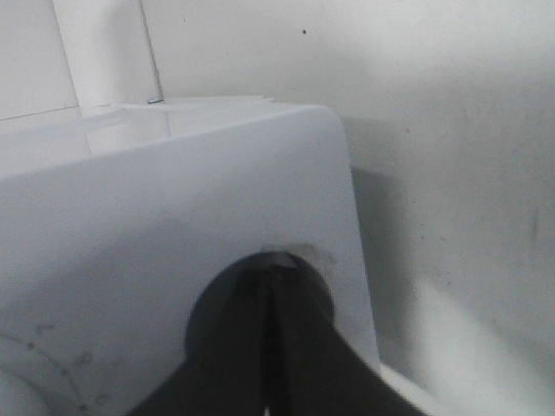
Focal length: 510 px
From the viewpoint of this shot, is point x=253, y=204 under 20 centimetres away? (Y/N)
Y
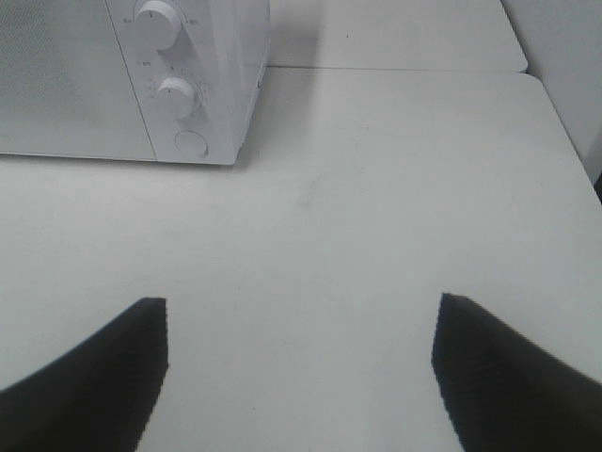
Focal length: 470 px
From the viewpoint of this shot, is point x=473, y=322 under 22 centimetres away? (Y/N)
Y
